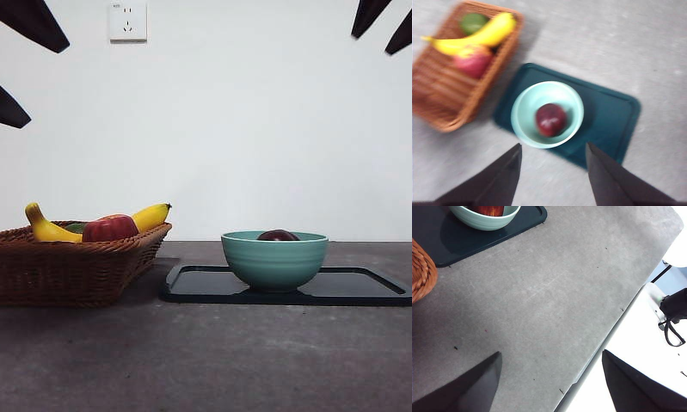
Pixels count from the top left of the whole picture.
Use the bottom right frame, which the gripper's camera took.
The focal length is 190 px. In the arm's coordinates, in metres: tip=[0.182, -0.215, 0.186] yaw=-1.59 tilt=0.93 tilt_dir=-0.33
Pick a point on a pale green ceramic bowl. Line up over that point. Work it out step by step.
Pale green ceramic bowl: pixel (483, 219)
Where the gripper would land: (505, 389)
Gap right in the picture ≈ -0.070 m
Gap up in the picture ≈ 0.220 m
Picture right, in the arm's axes = (cos(yaw), sin(yaw)) = (cos(-1.59), sin(-1.59)) = (-0.019, -1.000)
Picture up, in the arm's axes = (-sin(yaw), cos(yaw)) = (1.000, -0.019)
Move = gap right × picture right + gap up × picture up = -0.070 × (-0.019, -1.000) + 0.220 × (1.000, -0.019) = (0.221, 0.066) m
New position = tip + move = (0.182, -0.215) + (0.221, 0.066) = (0.403, -0.149) m
Distance to move = √(0.221² + 0.066²) = 0.231 m
Lined up already (within 0.02 m)? 0.231 ≥ 0.02, so no
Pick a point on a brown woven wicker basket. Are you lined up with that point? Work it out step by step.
Brown woven wicker basket: pixel (420, 271)
Where the gripper would land: (505, 389)
Gap right in the picture ≈ -0.117 m
Gap up in the picture ≈ 0.107 m
Picture right, in the arm's axes = (cos(yaw), sin(yaw)) = (cos(-1.59), sin(-1.59)) = (-0.019, -1.000)
Picture up, in the arm's axes = (-sin(yaw), cos(yaw)) = (1.000, -0.019)
Move = gap right × picture right + gap up × picture up = -0.117 × (-0.019, -1.000) + 0.107 × (1.000, -0.019) = (0.109, 0.115) m
New position = tip + move = (0.182, -0.215) + (0.109, 0.115) = (0.291, -0.100) m
Distance to move = √(0.109² + 0.115²) = 0.158 m
Lined up (within 0.02 m)? 0.158 ≥ 0.02, so no
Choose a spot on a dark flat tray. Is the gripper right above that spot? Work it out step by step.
Dark flat tray: pixel (528, 218)
Where the gripper would land: (505, 389)
Gap right in the picture ≈ 0.005 m
Gap up in the picture ≈ 0.317 m
Picture right, in the arm's axes = (cos(yaw), sin(yaw)) = (cos(-1.59), sin(-1.59)) = (-0.019, -1.000)
Picture up, in the arm's axes = (-sin(yaw), cos(yaw)) = (1.000, -0.019)
Move = gap right × picture right + gap up × picture up = 0.005 × (-0.019, -1.000) + 0.317 × (1.000, -0.019) = (0.317, -0.011) m
New position = tip + move = (0.182, -0.215) + (0.317, -0.011) = (0.499, -0.226) m
Distance to move = √(0.317² + (-0.011)²) = 0.317 m
Lined up (within 0.02 m)? 0.317 ≥ 0.02, so no
